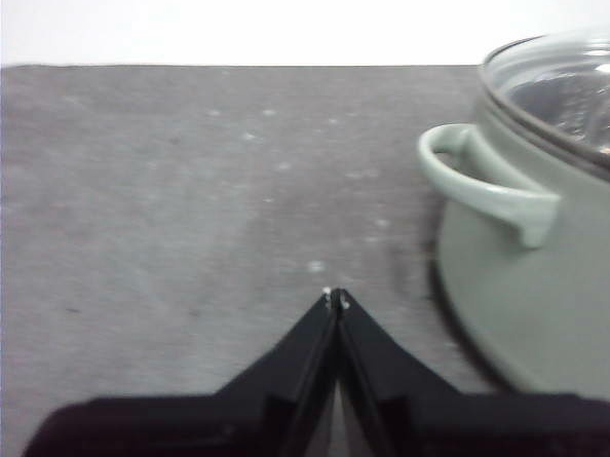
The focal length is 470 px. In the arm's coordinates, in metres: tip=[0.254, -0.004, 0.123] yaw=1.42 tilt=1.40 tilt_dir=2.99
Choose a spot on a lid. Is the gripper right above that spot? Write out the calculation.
Lid: pixel (580, 87)
Spot straight below the gripper: below the image
Error right in the image ≈ 0.160 m
Error up in the image ≈ 0.206 m
Image right, in the arm's axes = (cos(yaw), sin(yaw)) = (cos(1.42), sin(1.42)) = (0.150, 0.989)
Image up, in the arm's axes = (-sin(yaw), cos(yaw)) = (-0.989, 0.150)
Move = error right × image right + error up × image up = 0.160 × (0.150, 0.989) + 0.206 × (-0.989, 0.150) = (-0.180, 0.189) m
Target = tip + move = (0.254, -0.004) + (-0.180, 0.189) = (0.074, 0.185) m
Length of the move = √((-0.180)² + 0.189²) = 0.261 m
Lined up (within 0.02 m)? 0.261 ≥ 0.02, so no
